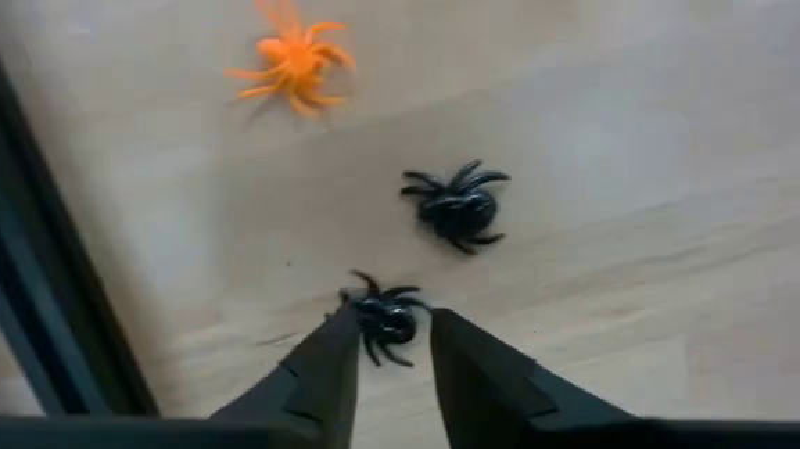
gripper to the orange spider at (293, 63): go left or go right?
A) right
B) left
B

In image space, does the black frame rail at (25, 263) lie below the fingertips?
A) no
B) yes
A

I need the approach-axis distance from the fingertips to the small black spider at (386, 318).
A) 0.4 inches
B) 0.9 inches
B

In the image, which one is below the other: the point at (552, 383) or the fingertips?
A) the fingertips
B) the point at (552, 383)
B

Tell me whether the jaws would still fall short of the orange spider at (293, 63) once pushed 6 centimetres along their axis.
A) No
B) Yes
A

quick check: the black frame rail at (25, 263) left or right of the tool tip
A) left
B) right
A

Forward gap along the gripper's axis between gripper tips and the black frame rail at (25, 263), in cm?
1.4 centimetres

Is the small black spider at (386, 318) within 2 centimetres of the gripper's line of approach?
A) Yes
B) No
A

